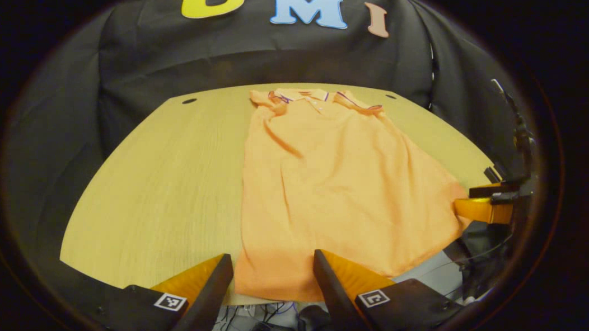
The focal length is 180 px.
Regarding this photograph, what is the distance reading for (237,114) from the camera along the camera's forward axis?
42.7 cm

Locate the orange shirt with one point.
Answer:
[338,183]

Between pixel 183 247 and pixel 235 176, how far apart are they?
135 mm

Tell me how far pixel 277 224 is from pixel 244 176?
0.322 ft

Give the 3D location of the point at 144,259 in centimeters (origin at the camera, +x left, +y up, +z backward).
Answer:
(17.2, -12.4, -12.4)

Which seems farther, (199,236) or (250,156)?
(250,156)

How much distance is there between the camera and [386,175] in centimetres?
25.9

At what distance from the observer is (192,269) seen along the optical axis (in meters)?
0.093

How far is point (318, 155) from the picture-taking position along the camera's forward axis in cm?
29.3

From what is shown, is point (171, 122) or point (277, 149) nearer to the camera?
point (277, 149)

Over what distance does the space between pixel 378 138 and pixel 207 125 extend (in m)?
0.385

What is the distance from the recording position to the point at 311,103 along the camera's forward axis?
0.492 meters

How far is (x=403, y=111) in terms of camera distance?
21.60 inches

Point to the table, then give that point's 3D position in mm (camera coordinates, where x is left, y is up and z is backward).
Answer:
(158,183), at (216, -30, -225)

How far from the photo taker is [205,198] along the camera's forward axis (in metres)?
0.211

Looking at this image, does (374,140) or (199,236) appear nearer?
(199,236)

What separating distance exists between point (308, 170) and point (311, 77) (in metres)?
0.731

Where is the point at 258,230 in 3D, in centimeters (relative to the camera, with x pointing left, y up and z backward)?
(3.8, -8.0, -17.9)

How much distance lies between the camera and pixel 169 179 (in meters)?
0.234
